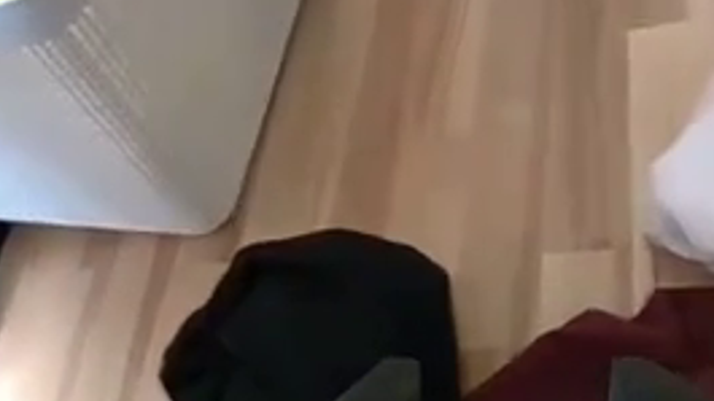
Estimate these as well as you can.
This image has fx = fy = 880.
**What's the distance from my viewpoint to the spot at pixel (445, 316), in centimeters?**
39.4 centimeters

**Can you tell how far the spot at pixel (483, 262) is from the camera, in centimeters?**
44.1 centimeters

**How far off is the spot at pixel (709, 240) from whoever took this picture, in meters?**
0.350 meters

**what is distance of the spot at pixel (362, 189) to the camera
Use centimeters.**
50.2 centimeters

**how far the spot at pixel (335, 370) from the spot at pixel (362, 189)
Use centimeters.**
15.4 centimeters

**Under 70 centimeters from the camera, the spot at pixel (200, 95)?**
Yes

